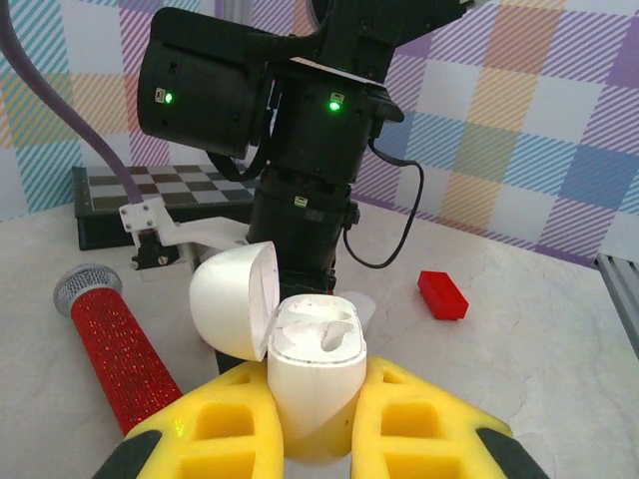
Q: Given that the chessboard near (196, 192) won't move, must the small red block near (446, 303) go left or right to reach it?
A: Left
Q: On screen, must the chessboard near (196, 192) move down or up to reach the small red block near (446, 303)?
A: Down
